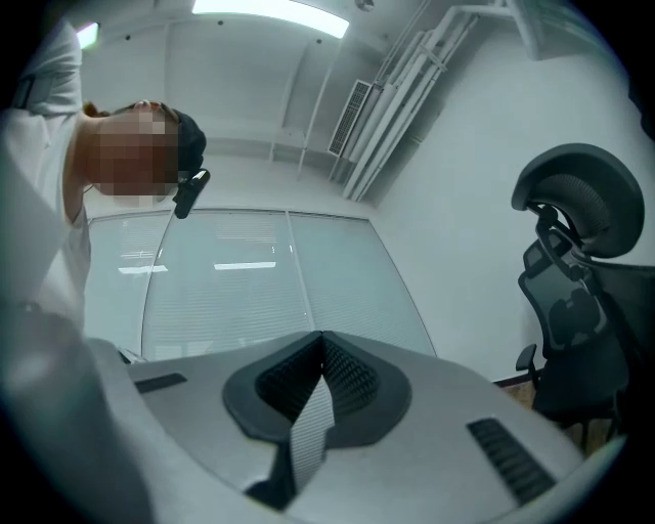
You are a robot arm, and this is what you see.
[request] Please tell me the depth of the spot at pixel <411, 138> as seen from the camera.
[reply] 1.57 m.
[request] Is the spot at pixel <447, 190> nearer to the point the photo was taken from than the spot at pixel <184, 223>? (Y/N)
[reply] N.
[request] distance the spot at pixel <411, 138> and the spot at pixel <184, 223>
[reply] 2.70 m.
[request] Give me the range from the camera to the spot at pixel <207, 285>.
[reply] 0.87 m.
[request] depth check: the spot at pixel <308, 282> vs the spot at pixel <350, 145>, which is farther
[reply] The spot at pixel <350, 145>.
